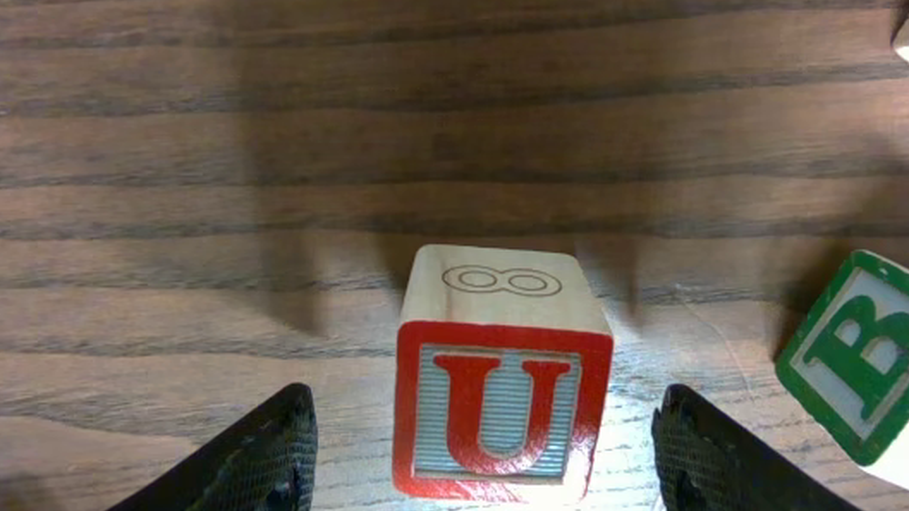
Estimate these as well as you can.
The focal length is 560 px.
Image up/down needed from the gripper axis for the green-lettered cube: Up
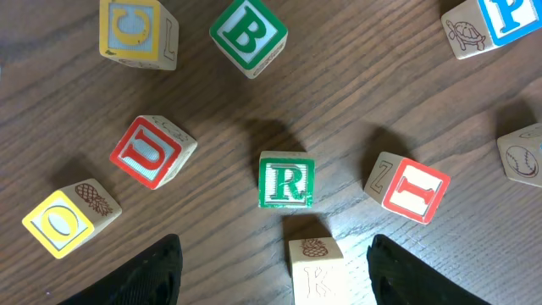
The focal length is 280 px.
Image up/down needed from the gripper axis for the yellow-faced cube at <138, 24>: Up
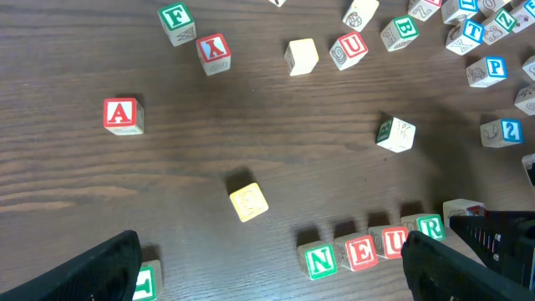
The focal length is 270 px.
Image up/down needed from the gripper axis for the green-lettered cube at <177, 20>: Up
